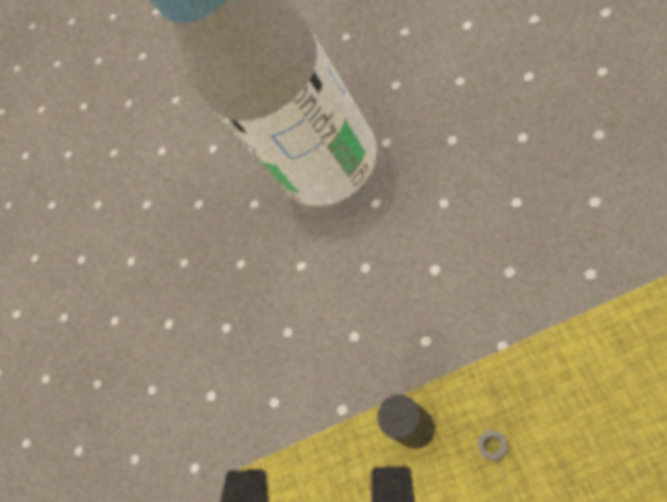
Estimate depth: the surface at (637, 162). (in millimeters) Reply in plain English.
That's 296mm.
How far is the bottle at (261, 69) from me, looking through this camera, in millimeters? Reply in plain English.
It's 248mm away.
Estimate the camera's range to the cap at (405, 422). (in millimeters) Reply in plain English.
Around 263mm.
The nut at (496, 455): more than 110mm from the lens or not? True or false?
True
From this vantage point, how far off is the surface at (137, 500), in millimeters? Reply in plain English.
317mm, roughly.
